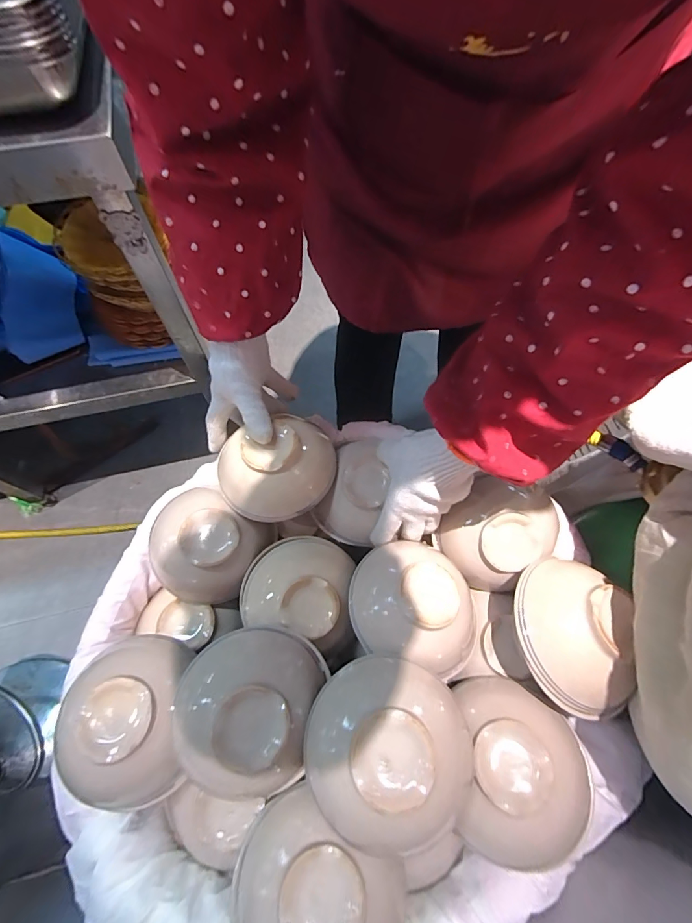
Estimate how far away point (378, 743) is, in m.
0.295
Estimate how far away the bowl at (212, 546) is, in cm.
47.1
